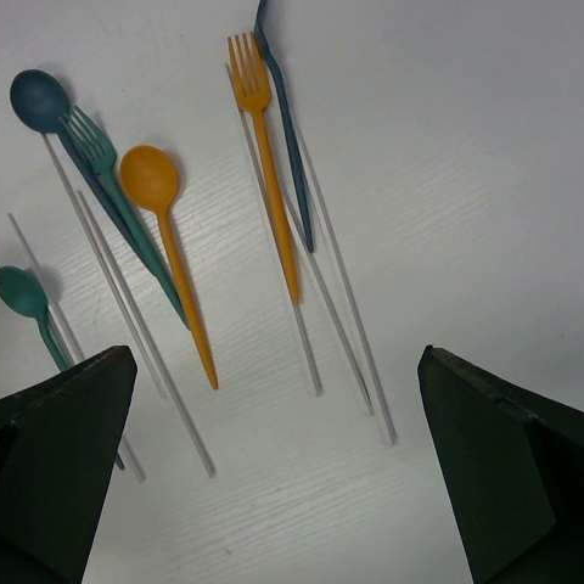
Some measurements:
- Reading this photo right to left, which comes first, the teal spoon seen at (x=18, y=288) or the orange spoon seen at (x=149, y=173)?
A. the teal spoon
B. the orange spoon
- B
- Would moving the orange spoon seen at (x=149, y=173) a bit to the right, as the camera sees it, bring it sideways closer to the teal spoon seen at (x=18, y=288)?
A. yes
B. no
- B
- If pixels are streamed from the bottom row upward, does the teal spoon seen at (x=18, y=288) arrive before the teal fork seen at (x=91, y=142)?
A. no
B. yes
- B
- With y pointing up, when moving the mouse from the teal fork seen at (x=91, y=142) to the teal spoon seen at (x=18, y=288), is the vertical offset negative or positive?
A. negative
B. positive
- A
